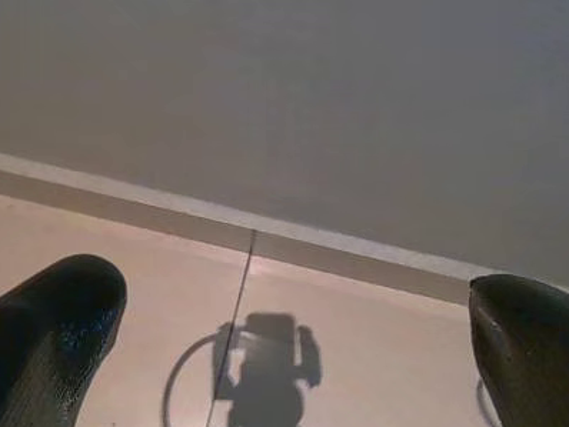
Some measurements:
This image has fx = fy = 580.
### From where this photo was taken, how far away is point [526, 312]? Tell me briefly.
The z-distance from the camera to point [526, 312] is 8.8 cm.

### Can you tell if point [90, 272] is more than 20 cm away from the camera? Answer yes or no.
no

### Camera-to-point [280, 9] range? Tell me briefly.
Point [280, 9] appears at a camera distance of 32.5 cm.

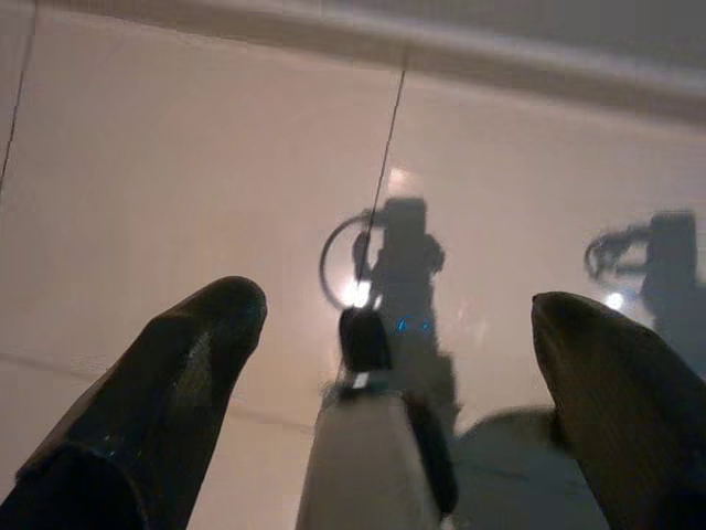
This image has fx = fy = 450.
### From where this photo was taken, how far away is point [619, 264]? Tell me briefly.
The z-distance from the camera to point [619, 264] is 60.8 cm.

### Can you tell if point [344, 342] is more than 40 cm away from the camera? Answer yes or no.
yes

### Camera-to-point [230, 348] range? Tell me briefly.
Point [230, 348] appears at a camera distance of 8.3 cm.

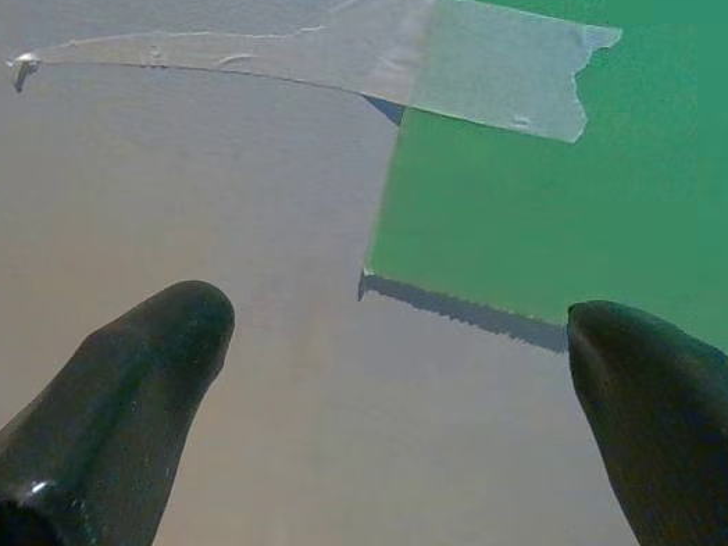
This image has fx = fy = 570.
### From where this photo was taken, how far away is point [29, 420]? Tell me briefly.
The z-distance from the camera to point [29, 420] is 6.2 cm.

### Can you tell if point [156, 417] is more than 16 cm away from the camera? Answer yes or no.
no

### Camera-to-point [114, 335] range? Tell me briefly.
Point [114, 335] appears at a camera distance of 7.5 cm.

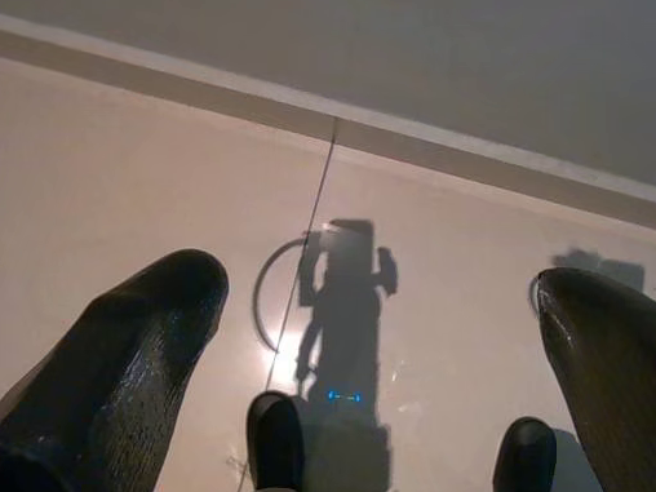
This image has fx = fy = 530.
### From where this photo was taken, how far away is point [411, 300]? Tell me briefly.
The z-distance from the camera to point [411, 300] is 67.5 cm.

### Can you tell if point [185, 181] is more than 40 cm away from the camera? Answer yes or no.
yes

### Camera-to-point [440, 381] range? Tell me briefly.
Point [440, 381] appears at a camera distance of 66.6 cm.

